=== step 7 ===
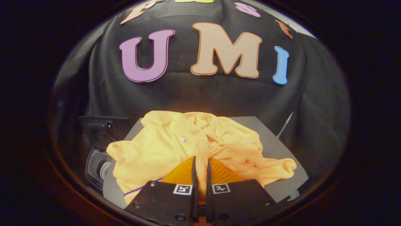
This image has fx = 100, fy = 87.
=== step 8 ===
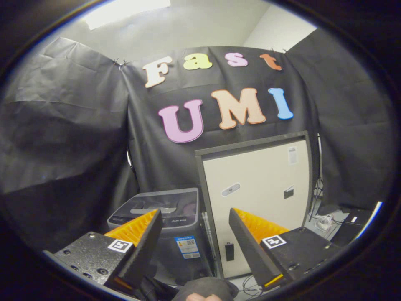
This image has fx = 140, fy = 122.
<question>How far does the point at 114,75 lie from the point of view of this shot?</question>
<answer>0.363 meters</answer>
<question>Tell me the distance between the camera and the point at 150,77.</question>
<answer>0.398 meters</answer>
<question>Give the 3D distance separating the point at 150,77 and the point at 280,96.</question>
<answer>0.459 meters</answer>
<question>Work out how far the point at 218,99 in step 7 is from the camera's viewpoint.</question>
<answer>0.488 meters</answer>
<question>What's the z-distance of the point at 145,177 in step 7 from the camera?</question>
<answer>0.090 meters</answer>
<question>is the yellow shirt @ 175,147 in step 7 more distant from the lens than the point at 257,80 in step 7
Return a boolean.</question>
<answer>False</answer>
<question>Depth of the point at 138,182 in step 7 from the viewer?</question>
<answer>0.082 meters</answer>
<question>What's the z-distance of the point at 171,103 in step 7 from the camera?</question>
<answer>0.477 meters</answer>
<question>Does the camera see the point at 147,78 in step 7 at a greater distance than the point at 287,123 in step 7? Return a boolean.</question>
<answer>False</answer>
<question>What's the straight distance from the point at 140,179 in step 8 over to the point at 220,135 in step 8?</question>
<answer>0.312 meters</answer>
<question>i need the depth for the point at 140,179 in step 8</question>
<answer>0.425 meters</answer>
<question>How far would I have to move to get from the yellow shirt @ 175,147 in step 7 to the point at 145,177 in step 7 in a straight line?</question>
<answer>0.071 meters</answer>
